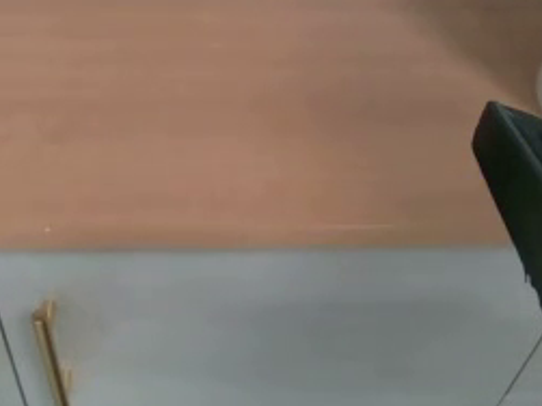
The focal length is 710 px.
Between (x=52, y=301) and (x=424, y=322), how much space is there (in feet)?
0.885

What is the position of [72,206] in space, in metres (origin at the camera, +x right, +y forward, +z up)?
(-0.122, 0.417, -0.002)

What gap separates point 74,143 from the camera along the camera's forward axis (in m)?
0.455

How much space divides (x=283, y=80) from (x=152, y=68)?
99 mm

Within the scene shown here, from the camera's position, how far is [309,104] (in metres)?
0.507

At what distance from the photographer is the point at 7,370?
0.534 metres

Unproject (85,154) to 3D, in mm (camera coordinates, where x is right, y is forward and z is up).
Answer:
(-122, 448, 32)

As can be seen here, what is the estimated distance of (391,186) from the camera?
0.459m

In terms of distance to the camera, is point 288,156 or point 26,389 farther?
point 26,389

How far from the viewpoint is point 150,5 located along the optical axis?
1.903 ft

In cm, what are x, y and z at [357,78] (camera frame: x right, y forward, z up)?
(6.2, 53.6, 9.3)

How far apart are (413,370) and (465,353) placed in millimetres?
45

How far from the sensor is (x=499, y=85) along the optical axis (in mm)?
545

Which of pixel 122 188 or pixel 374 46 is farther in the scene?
pixel 374 46

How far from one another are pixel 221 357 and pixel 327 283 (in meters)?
0.125

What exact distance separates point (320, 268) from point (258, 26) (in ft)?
0.731

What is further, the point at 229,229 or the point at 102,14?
the point at 102,14

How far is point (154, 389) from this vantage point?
586mm

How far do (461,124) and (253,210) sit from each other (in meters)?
0.173

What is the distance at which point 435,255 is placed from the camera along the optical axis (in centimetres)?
45.7

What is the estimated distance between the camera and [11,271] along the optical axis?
1.397 feet
